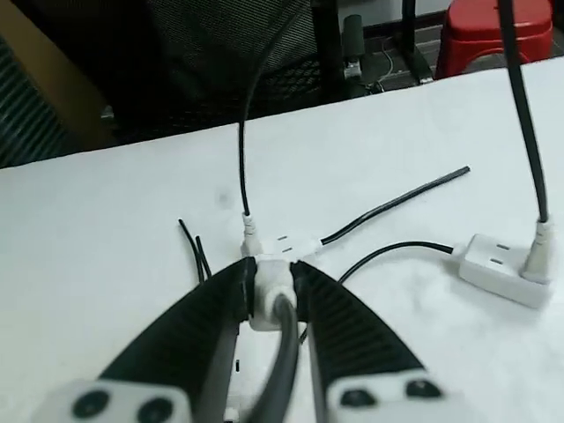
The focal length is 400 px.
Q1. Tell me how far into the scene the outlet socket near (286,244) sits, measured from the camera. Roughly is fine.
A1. I'd say 30 centimeters.

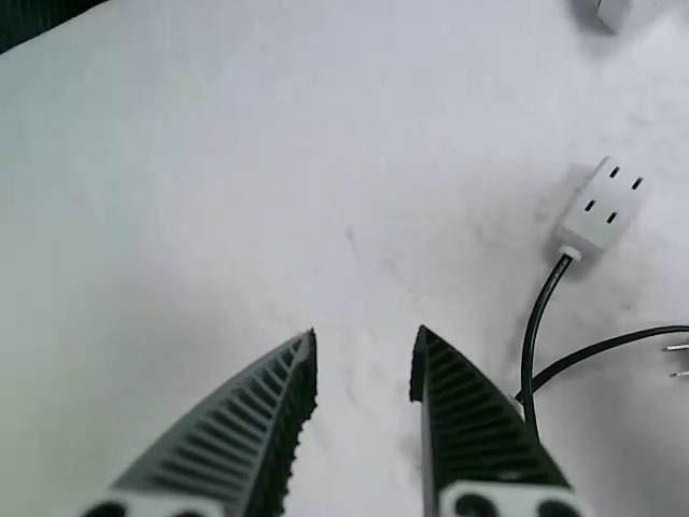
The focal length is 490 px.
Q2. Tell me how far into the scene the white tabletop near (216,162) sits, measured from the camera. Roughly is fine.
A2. I'd say 30 centimeters.

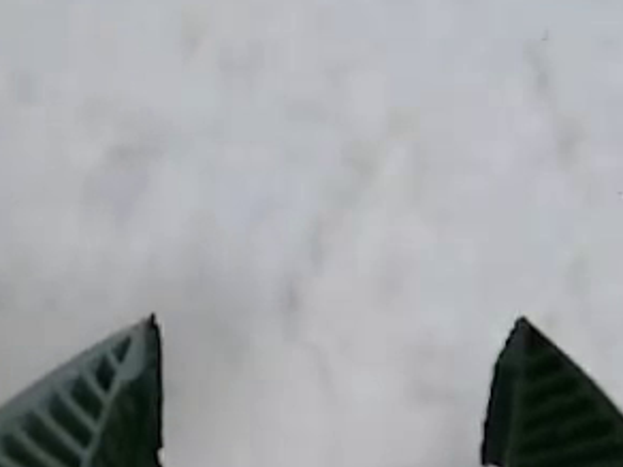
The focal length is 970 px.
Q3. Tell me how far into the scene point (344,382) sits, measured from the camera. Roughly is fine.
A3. I'd say 18 centimeters.

